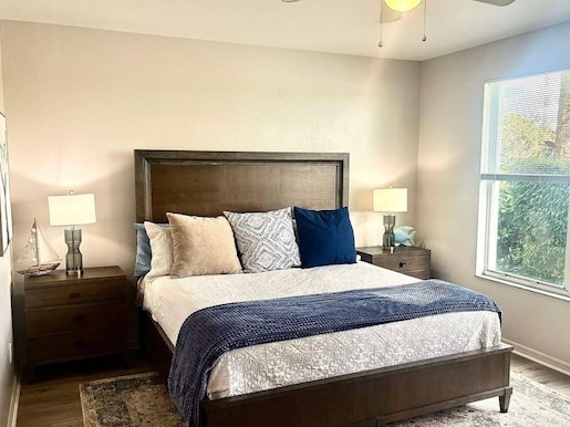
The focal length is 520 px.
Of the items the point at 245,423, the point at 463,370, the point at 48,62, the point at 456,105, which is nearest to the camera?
the point at 245,423

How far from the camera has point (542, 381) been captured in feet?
11.8

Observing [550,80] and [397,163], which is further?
[397,163]

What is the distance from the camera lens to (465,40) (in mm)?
4293

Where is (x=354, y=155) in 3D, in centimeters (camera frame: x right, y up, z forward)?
(67, 56, 502)

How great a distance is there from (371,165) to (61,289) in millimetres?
2963

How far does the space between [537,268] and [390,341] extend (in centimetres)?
196

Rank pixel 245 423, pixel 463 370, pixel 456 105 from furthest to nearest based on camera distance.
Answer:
pixel 456 105, pixel 463 370, pixel 245 423

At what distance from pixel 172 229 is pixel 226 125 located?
1.11 meters

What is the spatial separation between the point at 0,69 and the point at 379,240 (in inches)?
138

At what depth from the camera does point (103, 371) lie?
3.80 meters

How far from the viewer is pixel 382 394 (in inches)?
108

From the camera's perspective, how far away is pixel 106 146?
162 inches

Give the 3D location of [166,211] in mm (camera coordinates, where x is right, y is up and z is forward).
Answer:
(-949, 12, 4220)

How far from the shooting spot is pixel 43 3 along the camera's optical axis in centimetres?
339

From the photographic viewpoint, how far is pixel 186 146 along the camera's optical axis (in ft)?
14.2

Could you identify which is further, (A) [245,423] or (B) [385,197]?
(B) [385,197]

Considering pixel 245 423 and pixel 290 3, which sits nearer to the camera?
pixel 245 423

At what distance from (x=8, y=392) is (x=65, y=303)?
2.47 feet

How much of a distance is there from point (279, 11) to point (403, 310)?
2.10 meters

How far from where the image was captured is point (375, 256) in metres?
4.62

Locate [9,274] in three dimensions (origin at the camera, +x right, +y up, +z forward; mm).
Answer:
(-1877, -419, 3599)

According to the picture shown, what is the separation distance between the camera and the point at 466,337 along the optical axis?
2.97 meters
